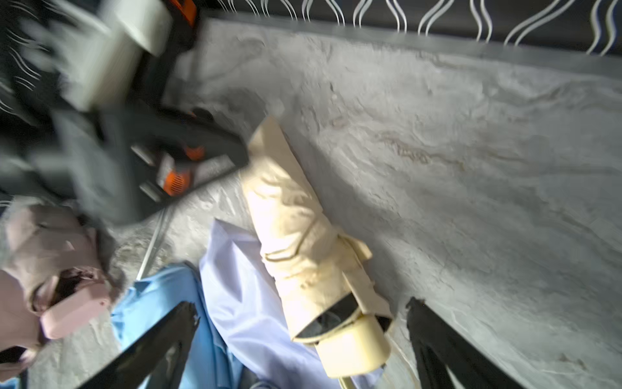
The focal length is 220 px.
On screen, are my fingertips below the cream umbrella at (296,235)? yes
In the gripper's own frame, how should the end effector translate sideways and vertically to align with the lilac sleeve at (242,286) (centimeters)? left: 4.8 centimeters, down: 5.5 centimeters
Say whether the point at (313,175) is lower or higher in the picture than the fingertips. higher
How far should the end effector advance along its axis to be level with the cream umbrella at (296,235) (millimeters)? about 62 millimeters
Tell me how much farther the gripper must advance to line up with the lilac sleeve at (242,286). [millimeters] about 61 millimeters
